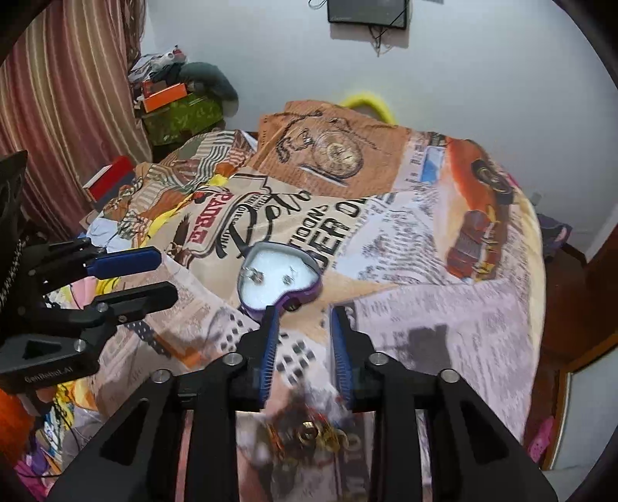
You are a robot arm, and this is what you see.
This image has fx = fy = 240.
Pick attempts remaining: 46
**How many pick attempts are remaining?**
46 attempts.

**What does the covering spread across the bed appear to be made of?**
Printed fabric.

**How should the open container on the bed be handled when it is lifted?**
Keep it level to avoid spilling its contents.

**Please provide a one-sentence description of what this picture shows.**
A black robotic gripper reaches over a bed with a printed cover, on which a small open container and some shiny trinkets are lying.

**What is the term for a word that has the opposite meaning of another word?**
Such a word is called an antonym.

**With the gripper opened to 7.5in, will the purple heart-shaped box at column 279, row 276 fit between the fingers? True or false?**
True.

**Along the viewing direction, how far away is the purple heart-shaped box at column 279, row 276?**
Roughly 11.4in from the viewpoint.

